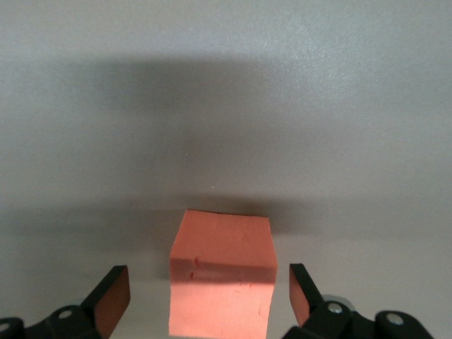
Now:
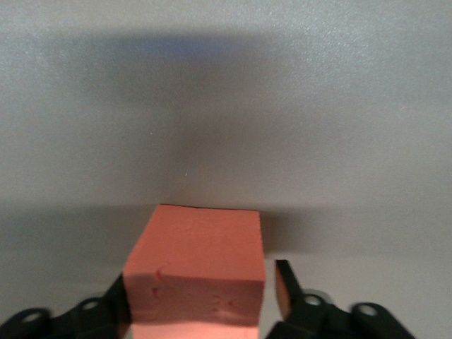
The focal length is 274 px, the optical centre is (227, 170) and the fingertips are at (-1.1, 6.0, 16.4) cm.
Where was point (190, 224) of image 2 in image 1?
[215, 225]
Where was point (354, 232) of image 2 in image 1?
[350, 222]
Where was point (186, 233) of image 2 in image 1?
[212, 232]
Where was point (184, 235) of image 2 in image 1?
[211, 234]
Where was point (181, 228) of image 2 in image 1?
[208, 228]
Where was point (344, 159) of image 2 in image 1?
[338, 160]
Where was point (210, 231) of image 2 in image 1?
[232, 231]
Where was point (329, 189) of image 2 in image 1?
[326, 184]
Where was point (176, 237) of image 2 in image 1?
[205, 235]
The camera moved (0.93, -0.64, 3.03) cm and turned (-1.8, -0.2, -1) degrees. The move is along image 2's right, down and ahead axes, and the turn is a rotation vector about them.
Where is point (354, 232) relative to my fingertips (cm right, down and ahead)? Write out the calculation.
Match in image 1: (350, 222)
Lens distortion: small
Corrected for the turn = (350, 222) rotated by (1.8, 0.2, 1) degrees = (350, 215)
Disparity in y = 215 − 232 = -17 px
Pixels from centre = 215 − 170 = 45 px
Depth = (focal length × move down − pixels from centre × move ahead) / disparity = (274 × (-0.64) − 45 × 3.03) / (-17) = (-175.36 − 136.35) / (-17) = -311.71 / (-17) = 18.3 cm
Right of the camera = (x − centre x) × depth / focal length = (354 − 227) × 18.3 / 274 = 8.5 cm
Down from the camera = (y − centre y) × depth / focal length = (232 − 170) × 18.3 / 274 = 4.1 cm
From the fingertips = (right, down, depth) − fingertips = (8.5, 4.1, 18.3) − (-1.1, 6.0, 16.4) = (9.6, -1.9, 1.9) cm
Is that point where the fingertips would close? no
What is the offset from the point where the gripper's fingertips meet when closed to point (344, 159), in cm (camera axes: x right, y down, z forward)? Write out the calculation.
Match in image 1: (338, 160)
Lens distortion: small
Corrected for the turn = (338, 160) rotated by (1.8, 0.2, 1) degrees = (340, 153)
Disparity in y = 153 − 159 = -6 px, too small to triangulate
Estimated depth ≈ 15.6 cm
Right of the camera = (x − centre x) × depth / focal length = (344 − 227) × 15.6 / 274 = 6.7 cm
Down from the camera = (y − centre y) × depth / focal length = (159 − 170) × 15.6 / 274 = -0.6 cm
From the fingertips = (right, down, depth) − fingertips = (6.7, -0.6, 15.6) − (-1.1, 6.0, 16.4) = (7.8, -6.6, -0.8) cm
Is that point where the fingertips would close? no
